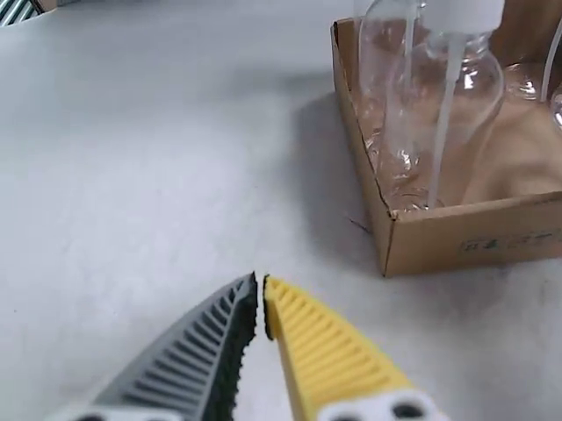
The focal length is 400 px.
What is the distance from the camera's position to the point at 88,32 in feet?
1.222

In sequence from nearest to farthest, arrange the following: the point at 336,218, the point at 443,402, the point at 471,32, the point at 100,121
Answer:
the point at 471,32, the point at 443,402, the point at 336,218, the point at 100,121

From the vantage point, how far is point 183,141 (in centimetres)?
27.5

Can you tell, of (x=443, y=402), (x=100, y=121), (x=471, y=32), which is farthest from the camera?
(x=100, y=121)

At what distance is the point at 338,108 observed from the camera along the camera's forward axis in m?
0.278

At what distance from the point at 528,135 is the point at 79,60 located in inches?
13.91

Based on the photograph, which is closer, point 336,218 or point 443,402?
point 443,402

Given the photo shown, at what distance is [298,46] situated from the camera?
32.6 cm

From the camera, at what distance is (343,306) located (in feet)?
0.633

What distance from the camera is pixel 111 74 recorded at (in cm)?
33.1

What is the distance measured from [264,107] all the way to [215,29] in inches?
4.66

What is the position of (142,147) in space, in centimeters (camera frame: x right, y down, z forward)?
(-9.7, -4.4, 27.6)

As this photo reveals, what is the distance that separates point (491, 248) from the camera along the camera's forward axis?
0.184 m

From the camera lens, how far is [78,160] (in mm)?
275

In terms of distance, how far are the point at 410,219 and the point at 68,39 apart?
0.364 metres

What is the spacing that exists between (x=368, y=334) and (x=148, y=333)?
4.19 inches

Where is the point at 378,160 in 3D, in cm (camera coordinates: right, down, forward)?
(5.7, -3.0, 23.5)

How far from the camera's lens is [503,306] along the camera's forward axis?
0.184 metres

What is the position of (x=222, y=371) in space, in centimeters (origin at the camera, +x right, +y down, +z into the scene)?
(-1.4, 3.7, 9.2)

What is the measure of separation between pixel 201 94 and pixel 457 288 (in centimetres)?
22.3

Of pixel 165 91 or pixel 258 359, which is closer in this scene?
pixel 258 359

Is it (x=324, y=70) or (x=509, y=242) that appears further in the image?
(x=324, y=70)

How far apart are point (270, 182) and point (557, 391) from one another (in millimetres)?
173
